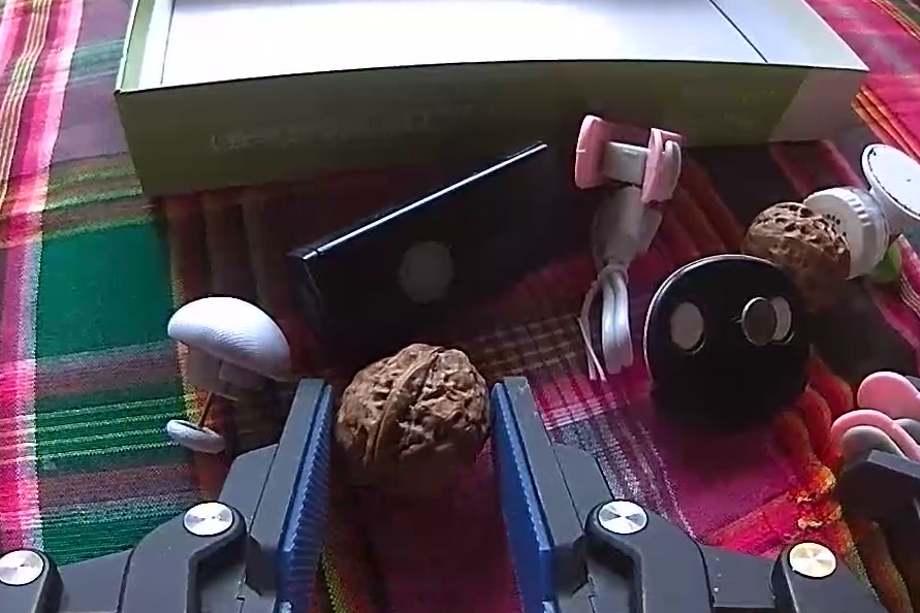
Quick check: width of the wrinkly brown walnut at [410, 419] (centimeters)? 3cm.
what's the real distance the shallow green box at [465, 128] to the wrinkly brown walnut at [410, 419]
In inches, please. 3in.
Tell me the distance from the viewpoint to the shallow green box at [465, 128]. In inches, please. 7in.
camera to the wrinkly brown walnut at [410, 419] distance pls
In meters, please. 0.11m.
